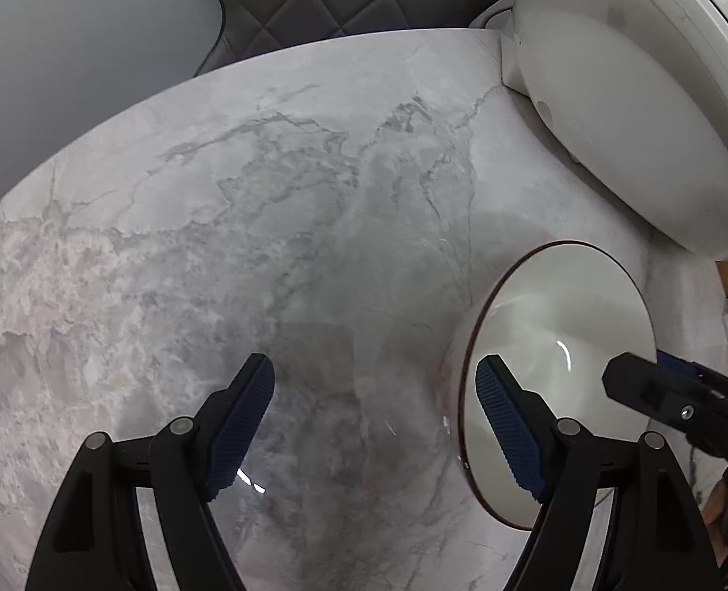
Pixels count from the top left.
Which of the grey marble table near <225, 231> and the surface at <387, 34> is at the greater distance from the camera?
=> surface at <387, 34>
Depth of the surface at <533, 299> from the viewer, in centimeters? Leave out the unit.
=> 17.2
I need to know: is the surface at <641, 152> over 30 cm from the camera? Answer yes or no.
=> No.
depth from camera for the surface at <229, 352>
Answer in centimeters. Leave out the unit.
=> 15.8
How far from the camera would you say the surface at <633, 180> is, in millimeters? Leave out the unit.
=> 172
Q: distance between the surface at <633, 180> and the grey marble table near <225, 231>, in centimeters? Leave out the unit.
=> 28.1
